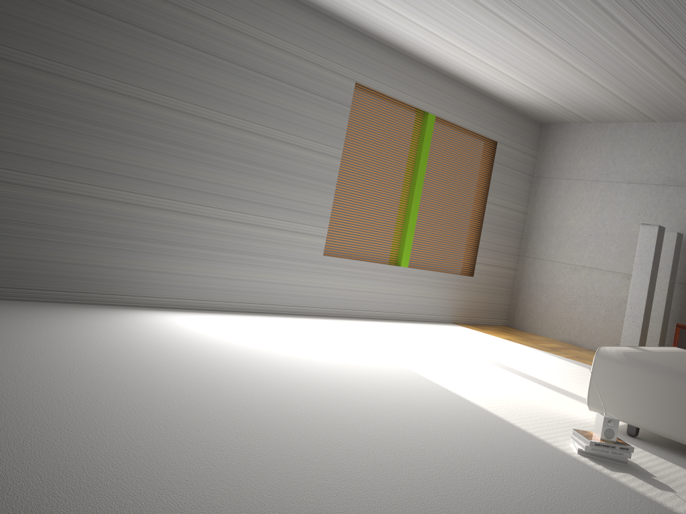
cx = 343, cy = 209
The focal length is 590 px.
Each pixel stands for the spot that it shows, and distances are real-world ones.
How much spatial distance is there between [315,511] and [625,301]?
22.5 ft

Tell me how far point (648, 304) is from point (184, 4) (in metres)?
5.86

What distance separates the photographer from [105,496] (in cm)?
190

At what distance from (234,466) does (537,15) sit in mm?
4492

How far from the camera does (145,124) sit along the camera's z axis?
498 cm

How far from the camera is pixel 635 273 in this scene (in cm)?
683

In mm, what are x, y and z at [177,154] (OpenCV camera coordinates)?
(-1454, -480, 5193)

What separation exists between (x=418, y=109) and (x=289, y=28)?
7.42ft

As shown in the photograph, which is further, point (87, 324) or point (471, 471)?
point (87, 324)

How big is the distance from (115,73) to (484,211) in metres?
5.64

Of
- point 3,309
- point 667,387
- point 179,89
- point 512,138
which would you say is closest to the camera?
point 667,387

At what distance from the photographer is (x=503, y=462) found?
115 inches

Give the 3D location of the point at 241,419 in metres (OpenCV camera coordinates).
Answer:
(-0.49, 1.00, 2.83)

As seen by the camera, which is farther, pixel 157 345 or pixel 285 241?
pixel 285 241

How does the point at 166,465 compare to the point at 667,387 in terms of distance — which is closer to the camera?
the point at 166,465

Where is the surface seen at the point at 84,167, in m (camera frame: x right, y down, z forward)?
(-2.05, -0.33, 4.69)

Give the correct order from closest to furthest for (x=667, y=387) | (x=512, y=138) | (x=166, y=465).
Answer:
1. (x=166, y=465)
2. (x=667, y=387)
3. (x=512, y=138)

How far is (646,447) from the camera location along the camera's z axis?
367 centimetres

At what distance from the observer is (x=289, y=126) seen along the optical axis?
5953 millimetres

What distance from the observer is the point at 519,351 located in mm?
6677

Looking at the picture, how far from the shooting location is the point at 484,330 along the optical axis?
796cm

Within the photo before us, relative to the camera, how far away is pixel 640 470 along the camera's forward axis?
125 inches

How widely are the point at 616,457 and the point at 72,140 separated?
429 cm
